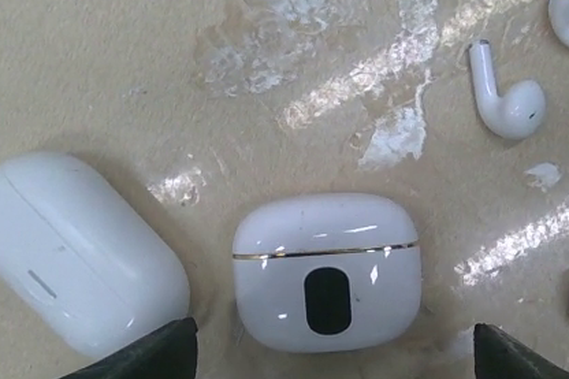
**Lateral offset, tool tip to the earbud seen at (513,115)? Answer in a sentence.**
For the fingers to line up with the earbud seen at (513,115), the hand should shift 5.2 centimeters to the right.

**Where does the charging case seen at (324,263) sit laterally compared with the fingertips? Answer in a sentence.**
The TCP must translate sideways to align with the charging case seen at (324,263), by 0.2 centimeters to the left.

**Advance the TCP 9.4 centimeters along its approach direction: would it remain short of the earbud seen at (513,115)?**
no

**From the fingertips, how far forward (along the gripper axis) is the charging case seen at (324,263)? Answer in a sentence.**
Only counting the approach direction, the charging case seen at (324,263) is forward of the fingertip plane by 1.2 centimeters.

